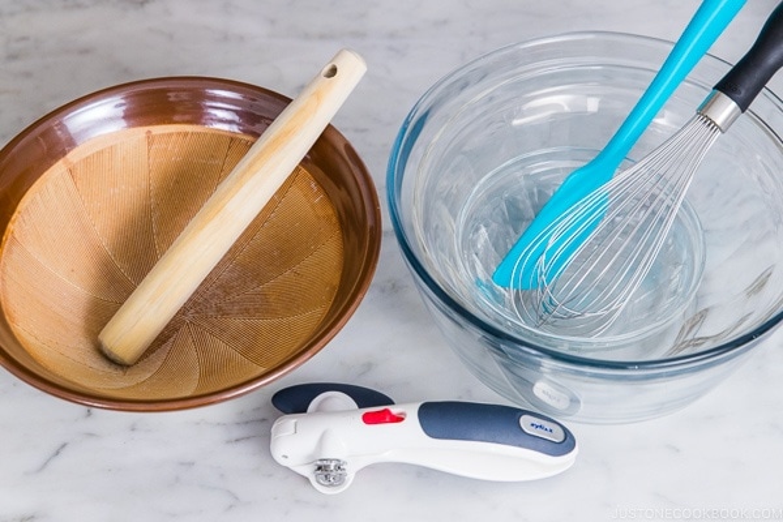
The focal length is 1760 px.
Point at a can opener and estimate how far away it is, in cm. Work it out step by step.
Location: (411, 437)
Edges: (273, 427), (576, 448)
Apparent size = sqrt((576 - 273)**2 + (448 - 427)**2) = 304 px
Physical size ~ 18.4 cm
Distance from the camera = focal length * physical size / apparent size = 1760 * 18.4 / 304 = 106.5 cm
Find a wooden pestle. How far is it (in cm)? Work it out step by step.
Location: (229, 212)
Edges: (108, 355), (356, 55)
Apparent size = sqrt((356 - 108)**2 + (355 - 55)**2) = 389 px
Physical size ~ 24.0 cm
Distance from the camera = focal length * physical size / apparent size = 1760 * 24.0 / 389 = 108.6 cm
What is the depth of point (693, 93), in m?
1.189
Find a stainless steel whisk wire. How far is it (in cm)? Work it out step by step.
Location: (612, 235)
Edges: (537, 326), (711, 120)
Apparent size = sqrt((711 - 537)**2 + (326 - 120)**2) = 270 px
Physical size ~ 17.6 cm
Distance from the camera = focal length * physical size / apparent size = 1760 * 17.6 / 270 = 114.7 cm
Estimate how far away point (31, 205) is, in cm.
111.3
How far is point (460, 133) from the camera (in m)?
1.186
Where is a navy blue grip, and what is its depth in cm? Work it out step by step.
Location: (488, 426)
Edges: (419, 413), (576, 443)
Apparent size = sqrt((576 - 419)**2 + (443 - 413)**2) = 160 px
Physical size ~ 9.6 cm
Distance from the camera = focal length * physical size / apparent size = 1760 * 9.6 / 160 = 105.6 cm
